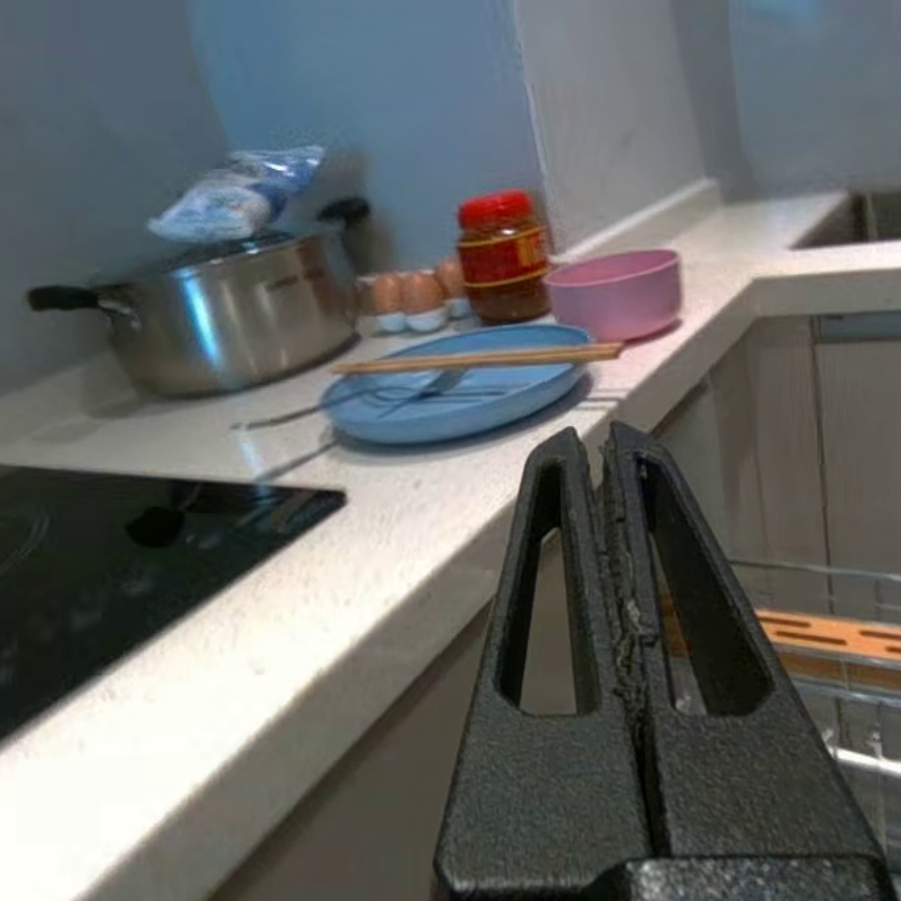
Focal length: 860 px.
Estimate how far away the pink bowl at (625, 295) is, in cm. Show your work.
Real size ≈ 10.4 cm
Edge pixels: (552, 308), (681, 287)
Size in the image = √((681 − 552)² + (308 − 287)²) = 131 px
Distance from the camera = focal length × real size ÷ size in the image = 860 × 10.4 ÷ 131 = 68.3 cm
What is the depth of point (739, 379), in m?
0.84
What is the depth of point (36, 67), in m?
0.81
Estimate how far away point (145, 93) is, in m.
0.90
